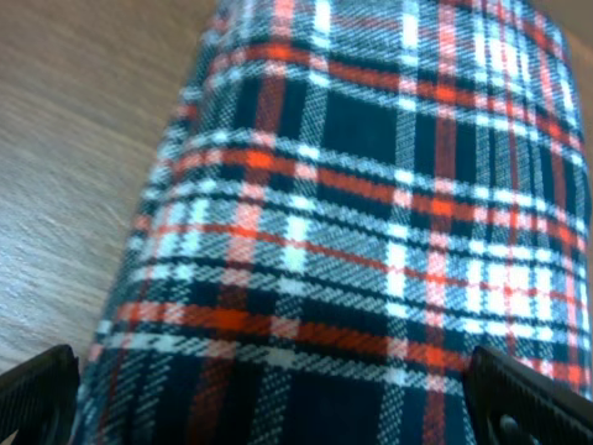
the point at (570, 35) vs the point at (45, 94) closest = The point at (45, 94).
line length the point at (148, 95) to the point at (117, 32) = 1.0 inches.
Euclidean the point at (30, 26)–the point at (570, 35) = 11.4 inches.
